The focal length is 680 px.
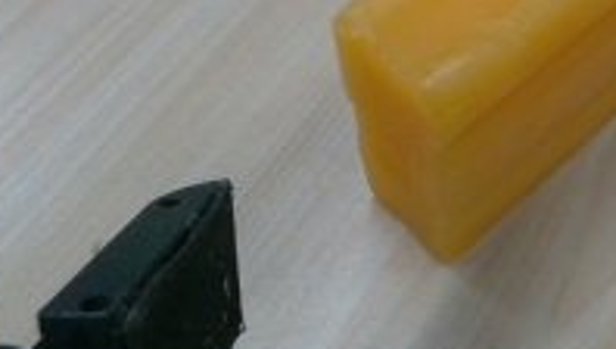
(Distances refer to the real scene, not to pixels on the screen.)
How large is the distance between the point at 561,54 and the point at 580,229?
57 mm

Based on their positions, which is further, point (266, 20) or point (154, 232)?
point (266, 20)

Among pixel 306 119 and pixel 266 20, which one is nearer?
pixel 306 119

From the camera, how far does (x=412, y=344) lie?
0.16 meters

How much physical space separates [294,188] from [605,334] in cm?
8.6

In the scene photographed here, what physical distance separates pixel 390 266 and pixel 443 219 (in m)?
0.03

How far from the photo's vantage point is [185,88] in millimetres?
204

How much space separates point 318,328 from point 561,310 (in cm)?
5.8

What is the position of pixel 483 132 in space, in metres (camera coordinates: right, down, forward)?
(0.034, -0.008, 0.125)

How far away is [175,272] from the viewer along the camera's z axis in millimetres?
81

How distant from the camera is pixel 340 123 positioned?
189 millimetres

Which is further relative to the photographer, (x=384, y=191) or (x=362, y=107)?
(x=384, y=191)

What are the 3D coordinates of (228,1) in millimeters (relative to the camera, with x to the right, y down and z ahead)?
(-24, -54, 218)

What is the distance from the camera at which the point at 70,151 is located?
20.1 cm

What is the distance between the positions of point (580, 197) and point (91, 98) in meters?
0.14

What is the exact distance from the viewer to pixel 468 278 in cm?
16.1

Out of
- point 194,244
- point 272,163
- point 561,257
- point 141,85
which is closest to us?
point 194,244

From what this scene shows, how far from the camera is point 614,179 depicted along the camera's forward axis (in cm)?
16.6

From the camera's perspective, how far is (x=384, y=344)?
15.8 cm

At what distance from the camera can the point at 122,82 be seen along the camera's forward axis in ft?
0.69

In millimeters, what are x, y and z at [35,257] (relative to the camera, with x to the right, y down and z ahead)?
(-69, 21, 187)

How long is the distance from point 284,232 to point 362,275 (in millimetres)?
24

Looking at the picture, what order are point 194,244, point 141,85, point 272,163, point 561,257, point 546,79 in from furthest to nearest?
point 141,85, point 272,163, point 561,257, point 546,79, point 194,244
